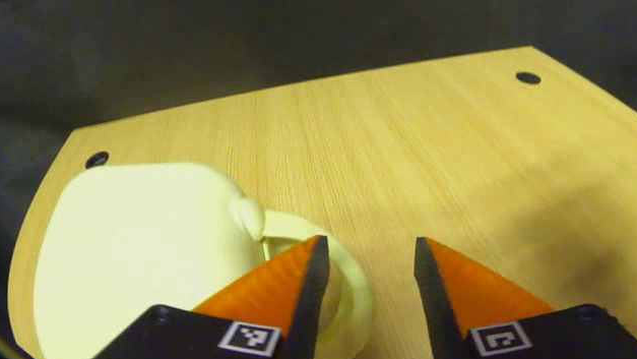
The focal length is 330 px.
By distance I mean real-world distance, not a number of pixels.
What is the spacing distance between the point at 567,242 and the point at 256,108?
1.849 feet

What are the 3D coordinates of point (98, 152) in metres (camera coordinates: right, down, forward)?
(-0.477, -0.034, 0.585)

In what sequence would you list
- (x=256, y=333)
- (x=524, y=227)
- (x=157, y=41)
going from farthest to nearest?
1. (x=157, y=41)
2. (x=524, y=227)
3. (x=256, y=333)

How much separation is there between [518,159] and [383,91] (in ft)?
0.926

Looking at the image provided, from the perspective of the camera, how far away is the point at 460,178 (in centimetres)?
41.4

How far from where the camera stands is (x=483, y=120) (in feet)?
1.589

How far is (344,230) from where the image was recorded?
0.397 m

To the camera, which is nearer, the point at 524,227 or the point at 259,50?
the point at 524,227

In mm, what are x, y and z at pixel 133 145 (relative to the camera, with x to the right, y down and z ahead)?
(-376, -54, 582)

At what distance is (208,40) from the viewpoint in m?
0.490

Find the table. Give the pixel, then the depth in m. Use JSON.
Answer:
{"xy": [494, 167], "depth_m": 0.415}

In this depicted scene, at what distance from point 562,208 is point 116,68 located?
30.26 inches

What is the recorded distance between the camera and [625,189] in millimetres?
319

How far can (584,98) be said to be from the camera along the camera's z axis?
472 millimetres

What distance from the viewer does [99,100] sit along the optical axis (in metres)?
0.551

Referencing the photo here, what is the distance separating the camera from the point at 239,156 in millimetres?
525

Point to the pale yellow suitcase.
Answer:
(128, 257)

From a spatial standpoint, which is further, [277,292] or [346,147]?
[346,147]

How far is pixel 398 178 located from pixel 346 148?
0.103 meters
